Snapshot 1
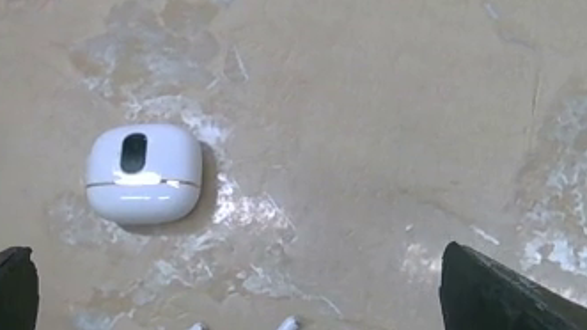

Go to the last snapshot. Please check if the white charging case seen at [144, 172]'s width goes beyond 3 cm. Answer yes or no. Yes
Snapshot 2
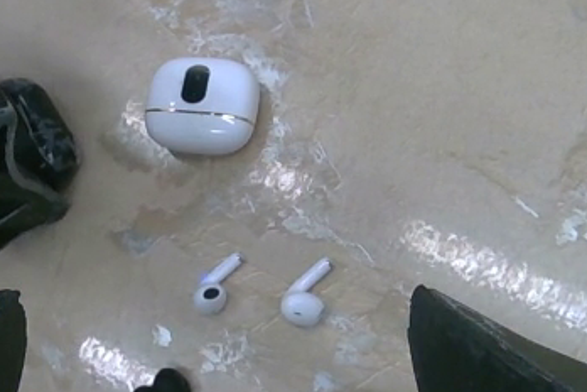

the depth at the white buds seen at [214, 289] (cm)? ~29.5 cm
